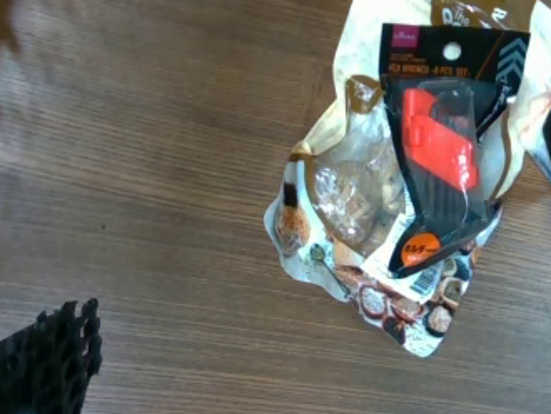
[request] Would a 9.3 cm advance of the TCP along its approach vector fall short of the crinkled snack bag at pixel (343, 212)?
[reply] yes
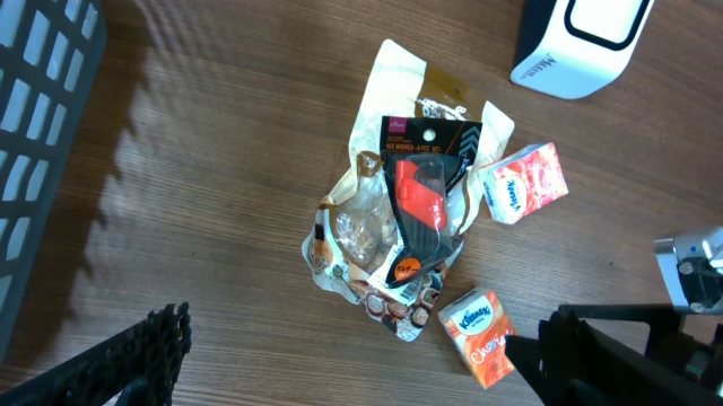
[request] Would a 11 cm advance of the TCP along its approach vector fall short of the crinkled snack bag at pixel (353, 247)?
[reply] yes
